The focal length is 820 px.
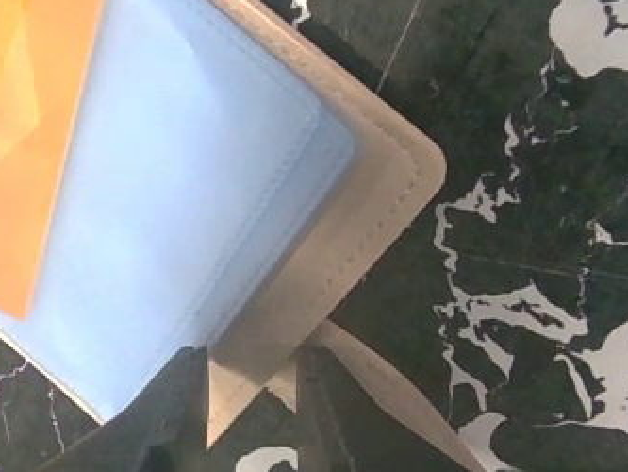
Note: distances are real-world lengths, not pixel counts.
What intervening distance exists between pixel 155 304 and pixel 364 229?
4.7 cm

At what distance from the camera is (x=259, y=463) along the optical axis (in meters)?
0.17

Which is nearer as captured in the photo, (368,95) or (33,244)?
(368,95)

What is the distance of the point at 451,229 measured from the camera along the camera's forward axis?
0.431 ft

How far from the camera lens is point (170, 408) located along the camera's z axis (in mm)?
114

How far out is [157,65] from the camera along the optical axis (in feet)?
0.45

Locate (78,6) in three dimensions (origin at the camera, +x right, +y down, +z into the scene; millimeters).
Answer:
(-40, -39, 138)

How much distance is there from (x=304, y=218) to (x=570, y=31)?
0.05 m

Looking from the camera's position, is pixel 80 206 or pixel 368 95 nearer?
pixel 368 95

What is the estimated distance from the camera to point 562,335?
0.429ft

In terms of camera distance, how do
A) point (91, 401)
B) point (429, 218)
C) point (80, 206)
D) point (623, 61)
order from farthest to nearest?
point (91, 401) > point (80, 206) > point (429, 218) > point (623, 61)

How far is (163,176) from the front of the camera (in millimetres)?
146

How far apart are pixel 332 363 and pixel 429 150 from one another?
0.121 ft

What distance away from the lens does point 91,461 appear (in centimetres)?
8.9

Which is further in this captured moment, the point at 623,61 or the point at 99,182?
the point at 99,182

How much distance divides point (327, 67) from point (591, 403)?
0.224 feet

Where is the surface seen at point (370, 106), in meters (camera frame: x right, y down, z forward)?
(0.008, -0.020, 0.127)

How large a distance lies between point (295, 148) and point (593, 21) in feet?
0.16

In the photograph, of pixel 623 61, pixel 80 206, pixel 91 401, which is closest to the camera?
pixel 623 61

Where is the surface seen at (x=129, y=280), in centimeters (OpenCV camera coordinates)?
(-3.6, 0.9, 15.8)

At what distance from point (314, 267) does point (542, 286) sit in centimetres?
3.8

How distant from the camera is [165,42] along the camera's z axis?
0.444 ft

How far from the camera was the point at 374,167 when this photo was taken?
13.1 cm
